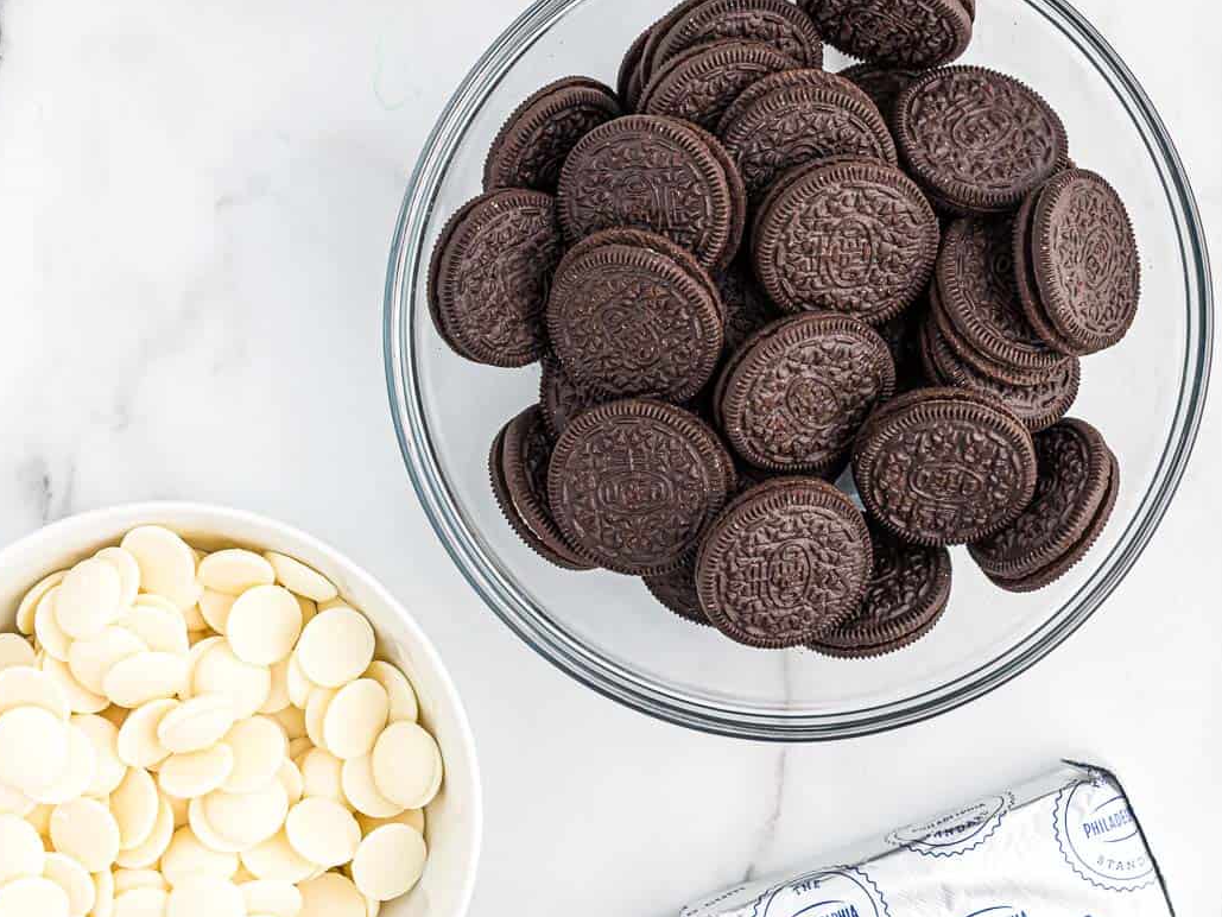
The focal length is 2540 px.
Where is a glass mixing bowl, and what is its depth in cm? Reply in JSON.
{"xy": [620, 605], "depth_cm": 62.7}
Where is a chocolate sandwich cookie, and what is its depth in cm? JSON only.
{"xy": [844, 239], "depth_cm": 56.1}
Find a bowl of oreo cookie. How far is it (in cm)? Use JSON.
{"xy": [796, 322], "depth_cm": 56.3}
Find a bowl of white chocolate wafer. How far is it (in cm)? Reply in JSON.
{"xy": [168, 813], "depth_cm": 62.4}
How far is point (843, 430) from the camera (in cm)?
57.4
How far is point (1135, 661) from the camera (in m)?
0.68
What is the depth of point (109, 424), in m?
0.67
